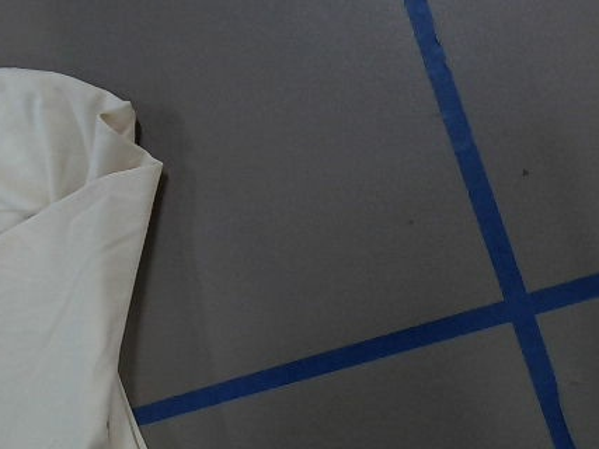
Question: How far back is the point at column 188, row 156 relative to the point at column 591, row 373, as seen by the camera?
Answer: about 4 cm

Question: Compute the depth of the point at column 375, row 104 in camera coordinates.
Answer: about 32 cm

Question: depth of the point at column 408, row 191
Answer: about 31 cm

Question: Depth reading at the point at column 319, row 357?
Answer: about 31 cm

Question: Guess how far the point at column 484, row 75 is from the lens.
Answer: about 31 cm

